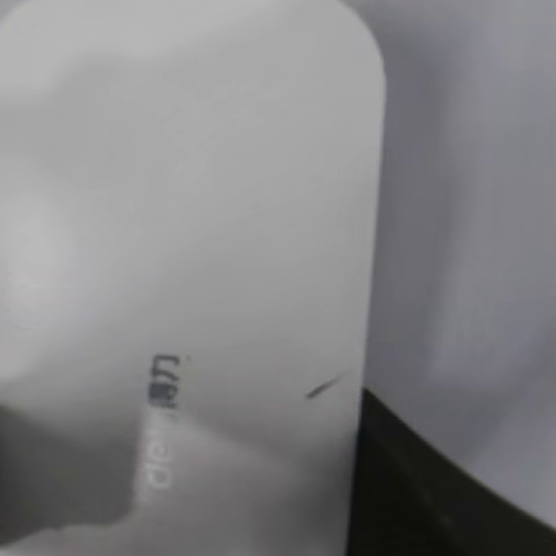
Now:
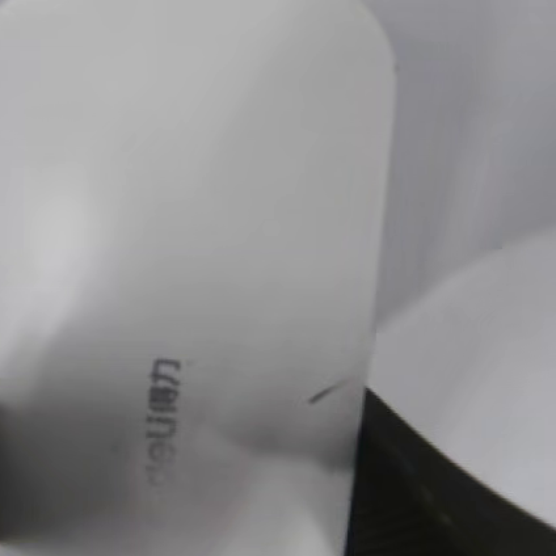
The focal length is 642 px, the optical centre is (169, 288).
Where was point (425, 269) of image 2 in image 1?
out of view
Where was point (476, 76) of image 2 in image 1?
out of view
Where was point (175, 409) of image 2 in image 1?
moved
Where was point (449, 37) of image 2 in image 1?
out of view
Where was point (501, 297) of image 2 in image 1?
out of view
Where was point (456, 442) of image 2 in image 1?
out of view
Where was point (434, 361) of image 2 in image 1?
out of view
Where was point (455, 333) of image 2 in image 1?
out of view
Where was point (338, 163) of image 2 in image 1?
out of view
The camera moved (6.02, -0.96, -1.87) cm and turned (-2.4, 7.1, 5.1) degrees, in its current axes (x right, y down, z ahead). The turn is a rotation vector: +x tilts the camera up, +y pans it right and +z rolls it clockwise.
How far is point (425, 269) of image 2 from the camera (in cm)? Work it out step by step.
In image 1: out of view, so can't triangulate
Depth by eye ≈ 14.6 cm
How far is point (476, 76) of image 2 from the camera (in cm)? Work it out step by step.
In image 1: out of view, so can't triangulate
Depth by eye ≈ 13.2 cm
